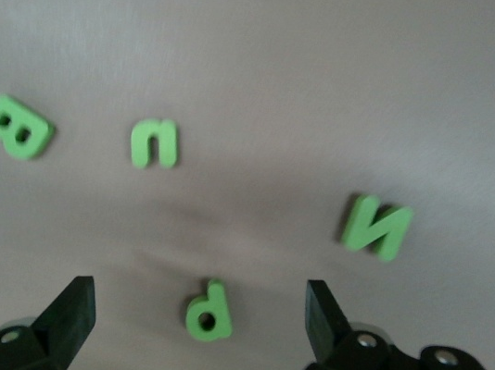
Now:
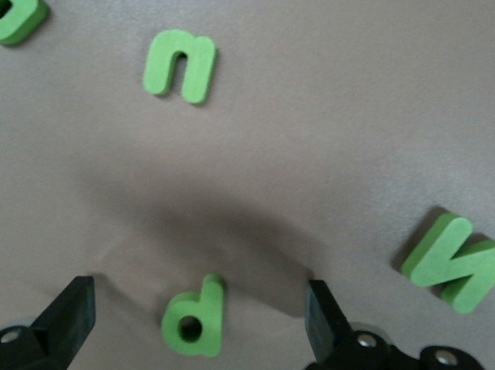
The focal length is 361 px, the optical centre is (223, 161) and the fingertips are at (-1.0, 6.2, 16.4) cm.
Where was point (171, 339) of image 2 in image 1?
[195, 332]
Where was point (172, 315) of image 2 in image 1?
[192, 315]
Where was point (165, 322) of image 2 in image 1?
[188, 321]
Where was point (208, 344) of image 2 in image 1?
[222, 329]
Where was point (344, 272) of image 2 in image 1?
[302, 254]
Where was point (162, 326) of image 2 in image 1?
[187, 324]
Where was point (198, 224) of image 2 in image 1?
[195, 245]
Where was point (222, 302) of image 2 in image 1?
[225, 296]
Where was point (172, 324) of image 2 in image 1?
[194, 321]
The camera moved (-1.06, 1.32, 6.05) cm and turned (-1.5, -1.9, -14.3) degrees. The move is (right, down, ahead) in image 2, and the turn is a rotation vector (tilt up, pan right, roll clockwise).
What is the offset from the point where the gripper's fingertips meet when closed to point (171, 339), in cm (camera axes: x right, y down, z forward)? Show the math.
Match in image 1: (195, 332)
Lens distortion: small
Without the rotation = (195, 332) rotated by (1.5, 1.9, 14.3) degrees = (168, 310)
Parallax in y = 310 - 339 = -29 px
Pixels from centre = 310 - 161 = 149 px
Depth = (focal length · move down - pixels from centre · move ahead) / parallax = (361 · 1.32 - 149 · 6.05) / (-29) = (476.52 - 901.45) / (-29) = -424.93 / (-29) = 14.7 cm
Right of the camera = (x - centre x) · depth / focal length = (171 - 223) · 14.7 / 361 = -2.1 cm
Down from the camera = (y - centre y) · depth / focal length = (339 - 161) · 14.7 / 361 = 7.2 cm
Offset = (right, down, depth) - fingertips = (-2.1, 7.2, 14.7) - (-1.0, 6.2, 16.4) = (-1.1, 1.0, -1.7) cm
If I closed now, would that point be between the fingertips? yes
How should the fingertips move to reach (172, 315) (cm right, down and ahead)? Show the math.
Match in image 1: (192, 315)
Lens distortion: small
Without the rotation = (192, 315) rotated by (1.5, 1.9, 14.3) degrees = (169, 293)
Parallax in y = 293 - 315 = -22 px
Pixels from centre = 293 - 161 = 132 px
Depth = (focal length · move down - pixels from centre · move ahead) / parallax = (361 · 1.32 - 132 · 6.05) / (-22) = (476.52 - 798.6) / (-22) = -322.08 / (-22) = 14.6 cm
Right of the camera = (x - centre x) · depth / focal length = (172 - 223) · 14.6 / 361 = -2.1 cm
Down from the camera = (y - centre y) · depth / focal length = (315 - 161) · 14.6 / 361 = 6.2 cm
Offset = (right, down, depth) - fingertips = (-2.1, 6.2, 14.6) - (-1.0, 6.2, 16.4) = (-1.1, 0.0, -1.8) cm
If I closed now, would that point be between the fingertips? yes
